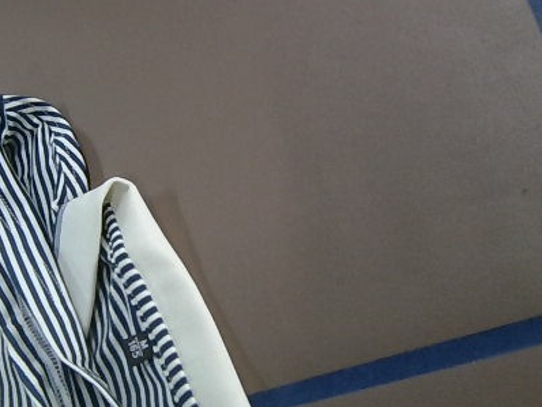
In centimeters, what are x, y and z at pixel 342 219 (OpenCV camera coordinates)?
(3.2, 0.7, 28.4)

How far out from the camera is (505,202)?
25.3cm

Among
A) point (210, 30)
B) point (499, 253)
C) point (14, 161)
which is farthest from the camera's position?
point (14, 161)

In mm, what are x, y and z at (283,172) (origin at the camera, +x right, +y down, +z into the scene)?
(6, -15, 307)

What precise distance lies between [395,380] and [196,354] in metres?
0.091

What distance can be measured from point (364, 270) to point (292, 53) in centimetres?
12.2

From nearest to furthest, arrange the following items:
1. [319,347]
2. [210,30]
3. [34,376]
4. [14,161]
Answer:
[319,347]
[34,376]
[210,30]
[14,161]

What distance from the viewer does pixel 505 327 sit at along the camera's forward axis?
0.239 metres

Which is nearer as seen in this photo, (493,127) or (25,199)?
(493,127)

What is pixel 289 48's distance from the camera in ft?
1.072

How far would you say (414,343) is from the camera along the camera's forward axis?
253 millimetres

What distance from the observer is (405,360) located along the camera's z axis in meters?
0.253

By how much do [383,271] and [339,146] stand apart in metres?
0.064

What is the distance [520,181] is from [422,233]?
0.043 meters

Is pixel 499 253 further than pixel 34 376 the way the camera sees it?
No

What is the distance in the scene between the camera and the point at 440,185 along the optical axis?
268 mm

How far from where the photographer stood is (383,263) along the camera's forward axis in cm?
26.9

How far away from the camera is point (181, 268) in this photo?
1.016 feet

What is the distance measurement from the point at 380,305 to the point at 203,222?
0.104 meters

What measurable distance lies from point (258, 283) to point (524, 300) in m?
0.116

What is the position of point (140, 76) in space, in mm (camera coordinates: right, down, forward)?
(-78, -76, 374)

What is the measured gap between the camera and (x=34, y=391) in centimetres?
29.4

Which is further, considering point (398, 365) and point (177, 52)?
point (177, 52)
